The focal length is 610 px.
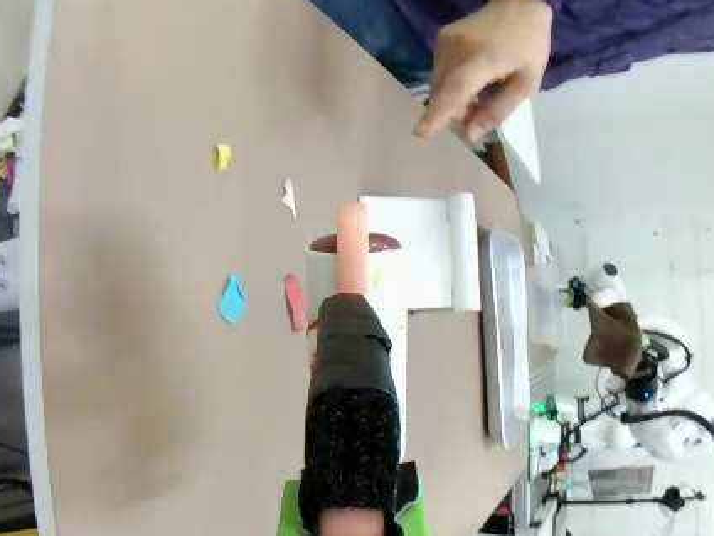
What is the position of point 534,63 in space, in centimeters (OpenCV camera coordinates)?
(14.1, -16.4, 45.3)

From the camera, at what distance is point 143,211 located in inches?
11.92

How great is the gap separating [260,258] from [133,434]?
0.16 metres

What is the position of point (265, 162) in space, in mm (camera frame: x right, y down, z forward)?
(-63, -74, 415)

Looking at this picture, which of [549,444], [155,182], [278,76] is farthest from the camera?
[549,444]

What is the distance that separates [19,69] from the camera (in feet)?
3.67

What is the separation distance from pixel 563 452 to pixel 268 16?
83.52 inches

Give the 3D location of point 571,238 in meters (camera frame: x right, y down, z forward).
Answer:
(1.428, -0.218, 3.893)

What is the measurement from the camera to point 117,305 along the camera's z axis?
27.9cm

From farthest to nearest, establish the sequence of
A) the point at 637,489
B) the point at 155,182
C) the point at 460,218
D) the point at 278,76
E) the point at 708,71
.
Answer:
1. the point at 708,71
2. the point at 637,489
3. the point at 460,218
4. the point at 278,76
5. the point at 155,182

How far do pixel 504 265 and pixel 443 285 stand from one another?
0.61m

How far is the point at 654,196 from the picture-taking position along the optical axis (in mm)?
3674

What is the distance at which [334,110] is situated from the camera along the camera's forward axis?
52.5cm

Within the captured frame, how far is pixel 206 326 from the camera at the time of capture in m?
0.34

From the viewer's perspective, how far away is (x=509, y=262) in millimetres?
1169

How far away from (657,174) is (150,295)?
4.02 m

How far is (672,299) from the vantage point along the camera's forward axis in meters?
3.56

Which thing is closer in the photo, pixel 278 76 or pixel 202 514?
pixel 202 514

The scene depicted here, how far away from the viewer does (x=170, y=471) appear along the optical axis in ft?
0.98

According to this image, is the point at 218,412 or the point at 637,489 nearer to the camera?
the point at 218,412

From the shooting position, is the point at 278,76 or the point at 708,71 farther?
the point at 708,71

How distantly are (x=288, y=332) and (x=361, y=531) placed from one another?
1.043ft

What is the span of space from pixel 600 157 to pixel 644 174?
31.8 centimetres
